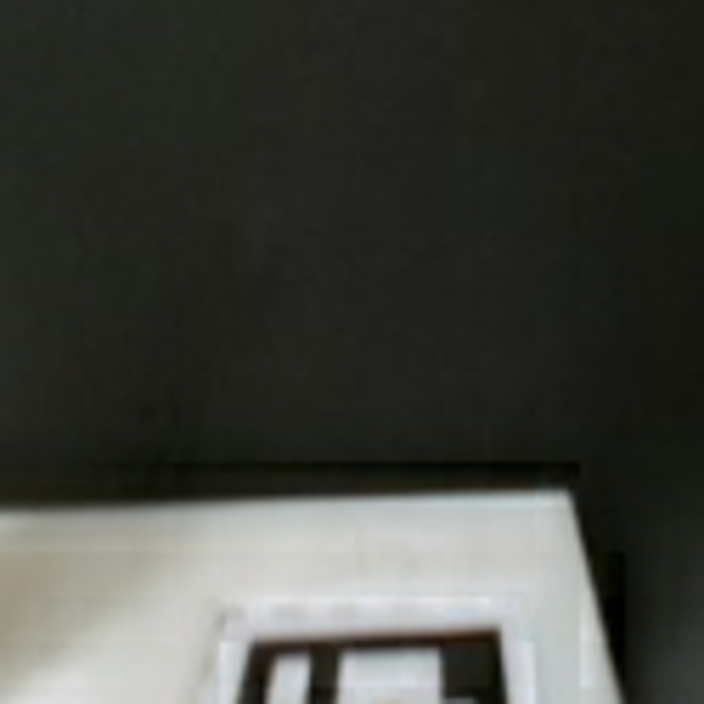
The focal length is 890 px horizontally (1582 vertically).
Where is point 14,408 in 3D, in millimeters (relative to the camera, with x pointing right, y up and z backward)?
(-34, -3, -94)

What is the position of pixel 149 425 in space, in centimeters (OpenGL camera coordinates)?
(-2.0, -0.4, -9.3)

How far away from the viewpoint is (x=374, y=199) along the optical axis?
0.086m

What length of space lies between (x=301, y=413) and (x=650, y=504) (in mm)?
36

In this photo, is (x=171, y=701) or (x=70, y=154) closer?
(x=171, y=701)

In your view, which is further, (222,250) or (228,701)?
(222,250)

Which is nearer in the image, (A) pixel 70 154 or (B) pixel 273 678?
(B) pixel 273 678

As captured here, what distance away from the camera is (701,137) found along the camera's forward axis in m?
0.081

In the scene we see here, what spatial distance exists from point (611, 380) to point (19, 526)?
0.058 metres

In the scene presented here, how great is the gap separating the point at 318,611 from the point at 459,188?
0.027 metres

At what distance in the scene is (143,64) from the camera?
0.088 meters

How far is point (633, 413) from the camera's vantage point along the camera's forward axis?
8.6cm

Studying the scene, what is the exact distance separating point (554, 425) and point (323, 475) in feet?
0.078

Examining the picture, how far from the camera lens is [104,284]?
9.1 cm

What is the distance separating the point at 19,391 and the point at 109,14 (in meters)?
0.024

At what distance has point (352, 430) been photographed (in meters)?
0.090

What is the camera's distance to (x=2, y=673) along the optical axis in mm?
74

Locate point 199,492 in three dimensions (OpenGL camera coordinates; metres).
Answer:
(-0.015, -0.008, -0.093)

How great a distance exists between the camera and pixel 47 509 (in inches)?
3.72

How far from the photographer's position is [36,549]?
0.086 metres
